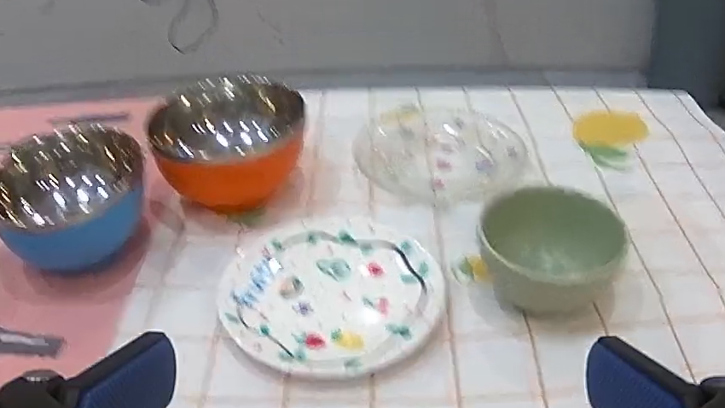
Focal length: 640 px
**Seen in the photo, is the painted white plate at (332,294) positioned left or right of the green bowl at (552,249)?**
Left

**Does the painted white plate at (332,294) have a width below 37 centimeters? Return a boolean.**
True

